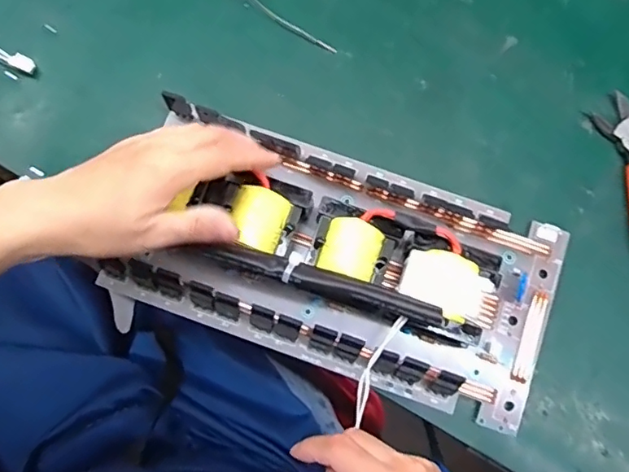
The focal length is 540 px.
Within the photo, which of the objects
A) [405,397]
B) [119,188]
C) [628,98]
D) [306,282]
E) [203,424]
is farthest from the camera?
[203,424]

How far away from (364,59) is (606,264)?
0.221 meters

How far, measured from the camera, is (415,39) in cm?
39.8

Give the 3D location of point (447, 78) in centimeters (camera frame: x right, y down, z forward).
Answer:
(9.6, -11.5, 39.3)

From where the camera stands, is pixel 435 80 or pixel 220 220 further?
pixel 435 80

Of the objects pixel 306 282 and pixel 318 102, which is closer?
pixel 306 282

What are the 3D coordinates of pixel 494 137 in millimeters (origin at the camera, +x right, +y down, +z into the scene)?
(127, -70, 383)

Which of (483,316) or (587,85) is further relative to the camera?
(587,85)

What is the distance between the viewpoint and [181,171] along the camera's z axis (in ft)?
0.921

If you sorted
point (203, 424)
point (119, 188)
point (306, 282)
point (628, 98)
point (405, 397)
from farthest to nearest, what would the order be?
point (203, 424) → point (628, 98) → point (405, 397) → point (306, 282) → point (119, 188)

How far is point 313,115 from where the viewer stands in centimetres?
39.3

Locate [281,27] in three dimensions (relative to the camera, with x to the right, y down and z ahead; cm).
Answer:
(-2.4, -15.5, 39.9)

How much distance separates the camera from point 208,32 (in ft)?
1.294

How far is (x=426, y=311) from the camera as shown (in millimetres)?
304

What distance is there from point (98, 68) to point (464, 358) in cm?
32.8

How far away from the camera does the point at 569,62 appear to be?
39.4 cm

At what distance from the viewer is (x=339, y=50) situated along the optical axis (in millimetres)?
398

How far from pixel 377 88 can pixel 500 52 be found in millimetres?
94

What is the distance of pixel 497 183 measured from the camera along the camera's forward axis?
0.376 m

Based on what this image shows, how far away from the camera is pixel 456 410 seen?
34.9cm

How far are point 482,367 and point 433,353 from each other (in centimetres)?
3.2

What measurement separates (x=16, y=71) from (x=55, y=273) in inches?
10.04
